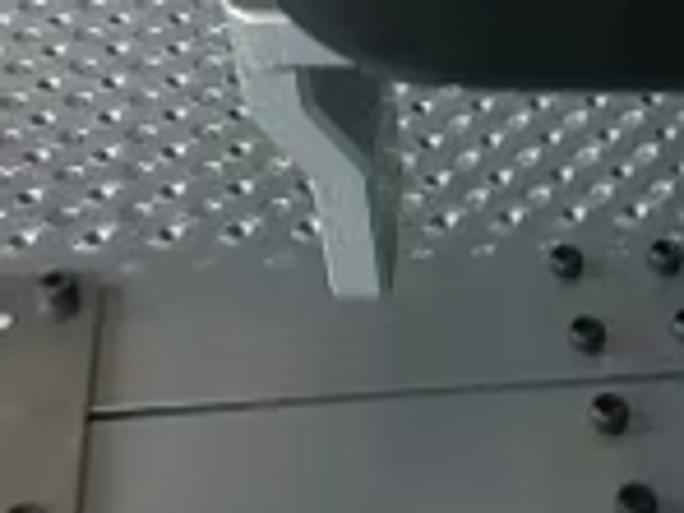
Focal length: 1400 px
The spot at (117, 242) sits 41.7 cm from the camera.
distance from the spot at (270, 316) to the spot at (62, 57) is roughly 14.9 cm
The spot at (62, 298) and the spot at (261, 367) are 5.6 cm apart.
The distance from the camera to the spot at (422, 311) is 39.2 cm.
From the viewpoint of this photo, the spot at (270, 316) is 39.2 cm away.
The estimated depth of the spot at (62, 57) from the camera is 49.1 cm.
The distance between the lens and the spot at (62, 298) is 38.7 cm.
The z-distance from the camera to the spot at (76, 39) is 50.0 cm.
